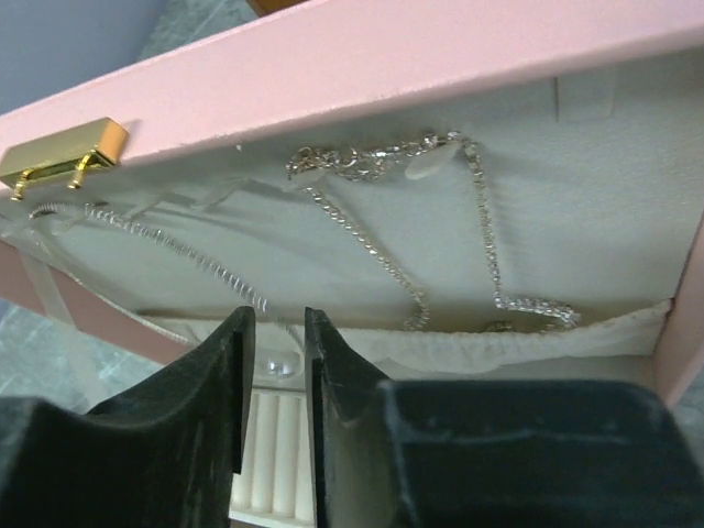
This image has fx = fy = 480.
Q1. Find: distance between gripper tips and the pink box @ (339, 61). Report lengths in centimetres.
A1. 9.4 centimetres.

